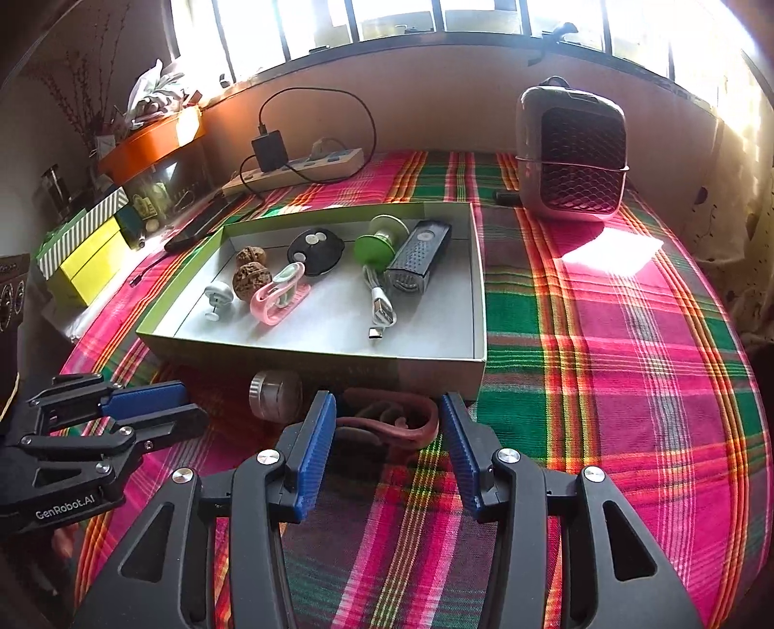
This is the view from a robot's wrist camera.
Looking at the green spool and the black adapter, the one that is larger in real life is the black adapter.
toward the cardboard tray located at (320, 341), the camera-relative depth direction for the power strip: closer
In terms of distance from the viewer, the small heater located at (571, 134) is, compared with the black adapter, closer.
For the power strip to get to the small heater, it must be dragged across the image to the right.
